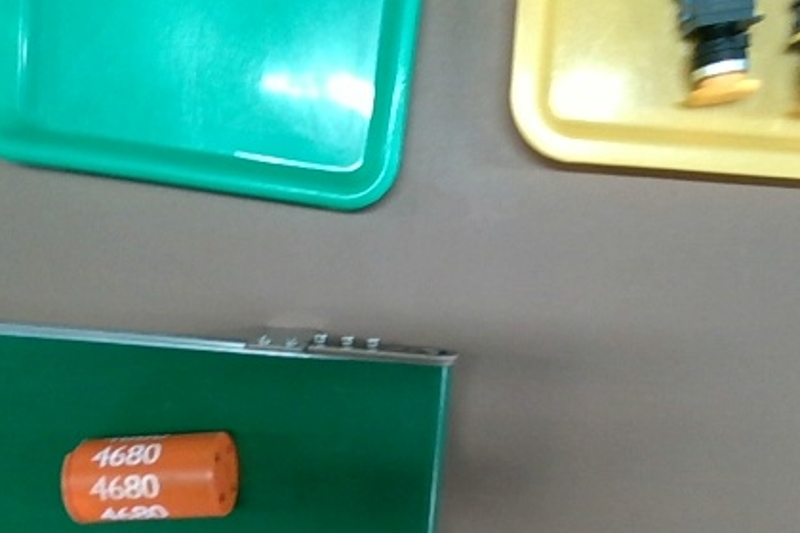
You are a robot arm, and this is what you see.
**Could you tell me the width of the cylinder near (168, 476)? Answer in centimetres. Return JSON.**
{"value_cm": 4.3}

